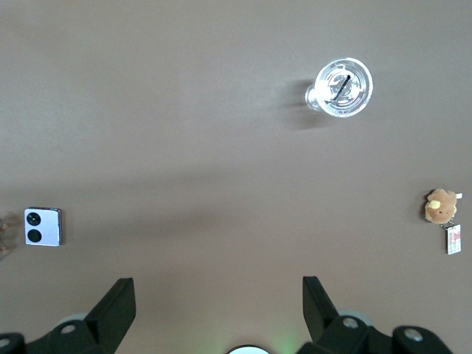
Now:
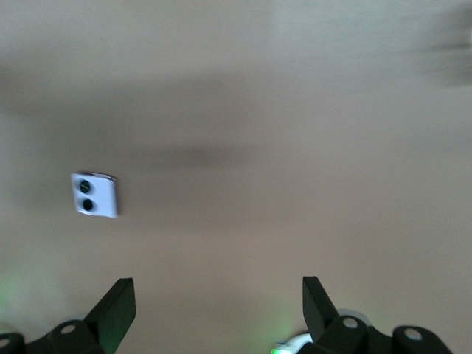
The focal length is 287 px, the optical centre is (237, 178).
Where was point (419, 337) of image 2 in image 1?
on the gripper
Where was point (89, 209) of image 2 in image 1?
[35, 240]
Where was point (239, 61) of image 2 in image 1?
[158, 117]
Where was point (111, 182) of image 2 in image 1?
[57, 213]
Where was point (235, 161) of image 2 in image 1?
[159, 190]
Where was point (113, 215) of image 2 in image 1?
[57, 245]
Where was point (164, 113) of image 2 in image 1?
[104, 156]
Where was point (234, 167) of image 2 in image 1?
[159, 195]
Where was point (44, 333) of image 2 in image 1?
on the gripper
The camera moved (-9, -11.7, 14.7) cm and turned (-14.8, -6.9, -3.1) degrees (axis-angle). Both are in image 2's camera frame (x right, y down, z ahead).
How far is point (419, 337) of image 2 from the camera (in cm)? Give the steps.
In image 1: it moves with the camera, so can't triangulate
Estimated depth ≈ 9.2 cm
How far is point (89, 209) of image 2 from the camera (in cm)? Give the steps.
In image 1: (35, 240)
Lens distortion: small
Without the rotation = (35, 240) rotated by (14.8, 6.9, 3.1) degrees = (85, 154)
Parallax in y = 154 - 209 = -55 px
Pixels from centre = 154 - 178 = -24 px
Depth = (focal length · move down - pixels from centre · move ahead) / parallax = (287 · (-11.7) - (-24) · 14.7) / (-55) = (-3357.9 - (-352.8)) / (-55) = -3005.1 / (-55) = 54.6 cm
